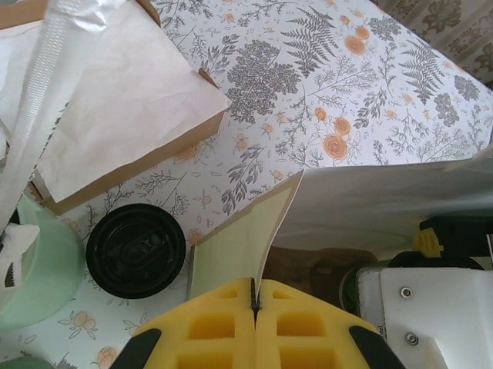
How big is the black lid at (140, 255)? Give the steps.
Physical size: about 9.0 cm
Opposite edges: (103, 218), (169, 284)
Size in the image = sqrt((169 - 103)^2 + (284 - 218)^2) = 93 px
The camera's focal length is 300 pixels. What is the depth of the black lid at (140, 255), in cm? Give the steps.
Depth = focal length * physical size / size in the image = 300 * 9.0 / 93 = 29.0 cm
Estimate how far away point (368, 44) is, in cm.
53.7
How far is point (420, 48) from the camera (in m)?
0.578
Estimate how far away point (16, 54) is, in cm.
30.7
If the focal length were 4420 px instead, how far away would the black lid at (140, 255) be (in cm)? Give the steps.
Depth = focal length * physical size / size in the image = 4420 * 9.0 / 93 = 427.7 cm
